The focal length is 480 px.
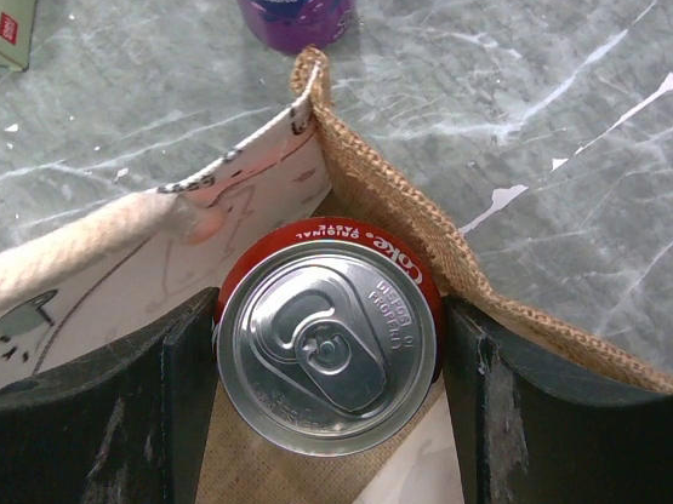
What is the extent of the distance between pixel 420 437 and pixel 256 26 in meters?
0.23

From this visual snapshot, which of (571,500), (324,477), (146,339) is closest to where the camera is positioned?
(571,500)

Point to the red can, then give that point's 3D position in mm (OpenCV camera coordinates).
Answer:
(320, 338), at (-4, 21, 114)

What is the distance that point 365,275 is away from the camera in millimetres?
115

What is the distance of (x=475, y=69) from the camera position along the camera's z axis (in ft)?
0.88

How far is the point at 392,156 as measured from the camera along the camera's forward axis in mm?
268

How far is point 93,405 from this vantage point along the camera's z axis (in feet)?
0.22

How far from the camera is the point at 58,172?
27.0 cm

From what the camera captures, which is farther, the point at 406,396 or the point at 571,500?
the point at 406,396

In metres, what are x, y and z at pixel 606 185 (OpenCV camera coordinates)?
(0.155, -0.038, 0.265)

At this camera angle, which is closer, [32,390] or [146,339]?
[32,390]

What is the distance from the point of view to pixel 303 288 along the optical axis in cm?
11.4

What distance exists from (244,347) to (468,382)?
0.05 meters

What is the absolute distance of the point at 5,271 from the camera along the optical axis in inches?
3.45

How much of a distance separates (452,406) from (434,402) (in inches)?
5.29

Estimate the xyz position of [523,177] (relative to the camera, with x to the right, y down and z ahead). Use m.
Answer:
(0.106, -0.042, 0.266)

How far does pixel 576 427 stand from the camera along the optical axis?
0.06 m

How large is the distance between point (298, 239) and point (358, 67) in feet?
0.61
